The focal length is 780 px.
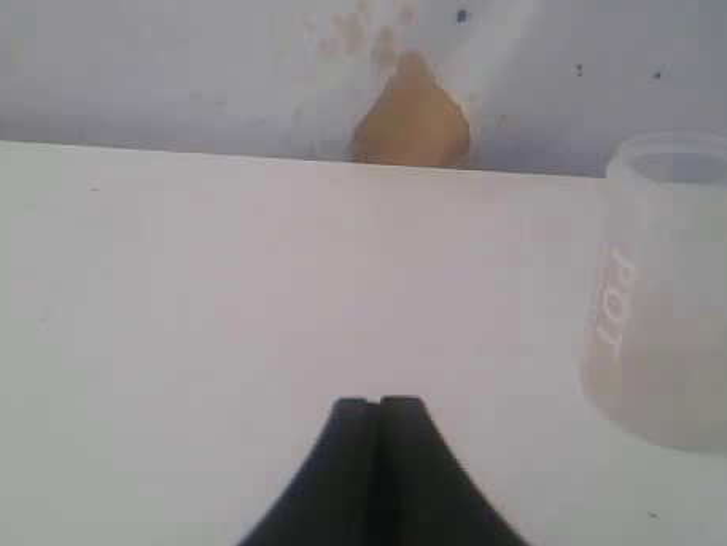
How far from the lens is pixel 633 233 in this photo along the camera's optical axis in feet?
1.188

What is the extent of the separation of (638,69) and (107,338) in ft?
1.710

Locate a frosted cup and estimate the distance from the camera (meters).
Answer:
(694, 293), 0.359 meters

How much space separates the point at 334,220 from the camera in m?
0.619

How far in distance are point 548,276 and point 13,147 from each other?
0.495 meters

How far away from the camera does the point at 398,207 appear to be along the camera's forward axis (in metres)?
0.644

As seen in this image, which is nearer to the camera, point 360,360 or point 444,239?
point 360,360

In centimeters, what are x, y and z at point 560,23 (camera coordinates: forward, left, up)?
(69.4, -17.7, 22.4)

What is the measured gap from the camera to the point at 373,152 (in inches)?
30.66

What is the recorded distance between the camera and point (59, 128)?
2.549 ft

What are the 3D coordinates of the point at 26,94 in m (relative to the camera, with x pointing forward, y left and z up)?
(0.758, 0.327, 0.173)

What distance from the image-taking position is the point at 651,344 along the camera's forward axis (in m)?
0.386

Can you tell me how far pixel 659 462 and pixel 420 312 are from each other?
170mm

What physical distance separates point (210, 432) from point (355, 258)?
0.655 feet

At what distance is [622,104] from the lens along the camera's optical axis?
2.397 ft

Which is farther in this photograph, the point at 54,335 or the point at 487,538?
the point at 54,335

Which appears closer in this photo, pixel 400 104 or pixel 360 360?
pixel 360 360

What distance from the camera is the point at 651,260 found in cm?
36.1
